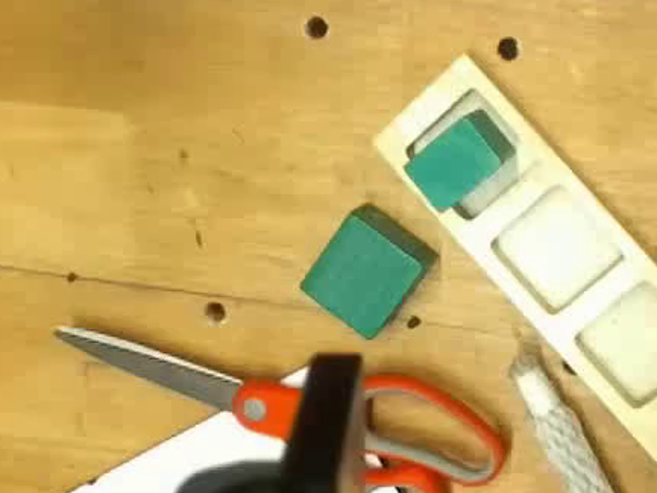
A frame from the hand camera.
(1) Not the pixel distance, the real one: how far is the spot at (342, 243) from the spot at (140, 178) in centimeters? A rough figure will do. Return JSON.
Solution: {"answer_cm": 11}
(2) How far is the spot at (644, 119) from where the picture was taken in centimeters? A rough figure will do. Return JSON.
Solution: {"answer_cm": 43}
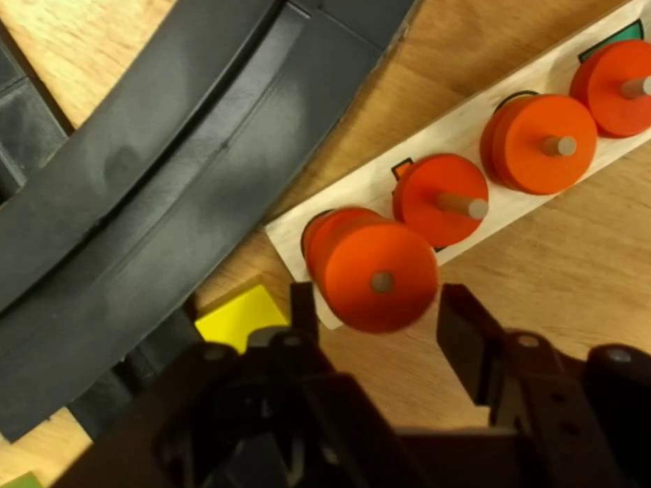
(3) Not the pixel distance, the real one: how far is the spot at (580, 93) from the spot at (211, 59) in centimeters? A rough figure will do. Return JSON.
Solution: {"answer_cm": 14}
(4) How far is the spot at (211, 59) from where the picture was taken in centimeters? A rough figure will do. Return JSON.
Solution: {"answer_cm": 16}
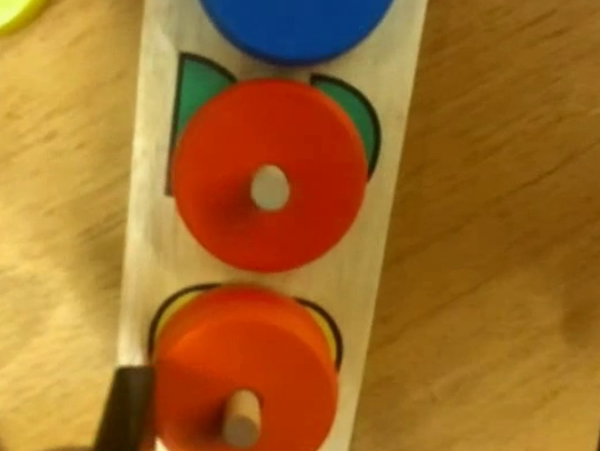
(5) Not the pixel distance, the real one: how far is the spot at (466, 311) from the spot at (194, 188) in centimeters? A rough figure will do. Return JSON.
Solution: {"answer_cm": 7}
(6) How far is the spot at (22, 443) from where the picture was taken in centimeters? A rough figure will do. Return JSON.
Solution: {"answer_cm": 19}
